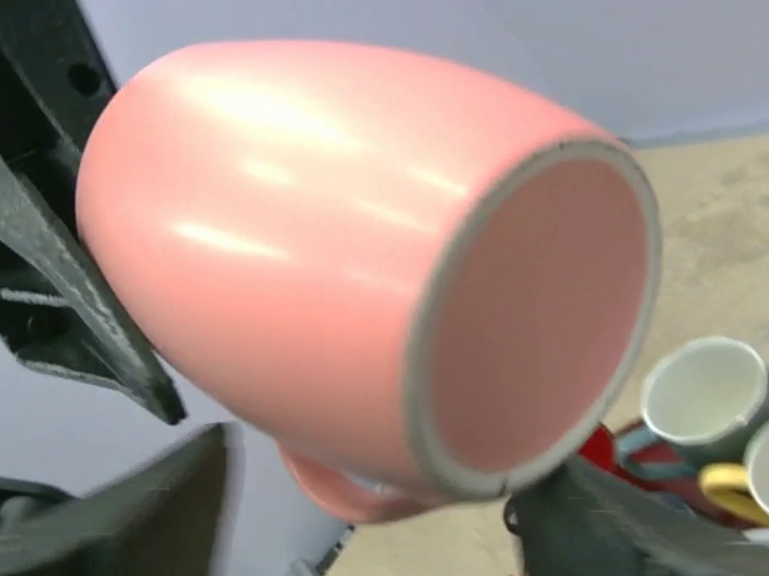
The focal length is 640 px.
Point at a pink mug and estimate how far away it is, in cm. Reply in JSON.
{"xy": [371, 234], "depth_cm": 8.0}
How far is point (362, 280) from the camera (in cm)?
8.1
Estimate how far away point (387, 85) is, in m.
0.093
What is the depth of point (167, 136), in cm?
11.3
